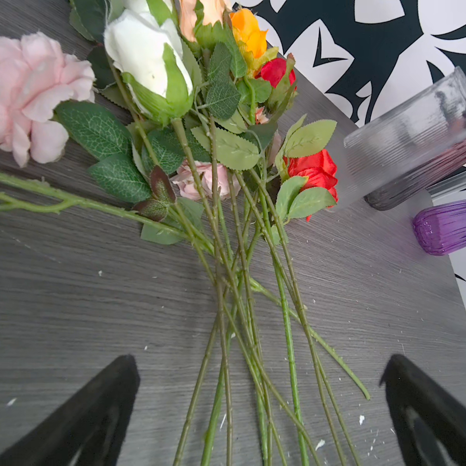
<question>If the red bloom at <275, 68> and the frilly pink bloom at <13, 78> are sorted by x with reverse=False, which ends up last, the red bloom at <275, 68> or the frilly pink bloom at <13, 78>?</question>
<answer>The red bloom.</answer>
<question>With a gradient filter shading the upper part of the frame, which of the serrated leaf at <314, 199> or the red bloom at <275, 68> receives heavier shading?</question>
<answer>The red bloom.</answer>
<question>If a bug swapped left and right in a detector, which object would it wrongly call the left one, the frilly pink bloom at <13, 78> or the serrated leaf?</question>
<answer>The serrated leaf.</answer>
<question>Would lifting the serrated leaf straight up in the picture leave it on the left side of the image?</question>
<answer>No.</answer>
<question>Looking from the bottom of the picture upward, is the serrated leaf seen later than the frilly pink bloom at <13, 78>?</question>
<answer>No.</answer>
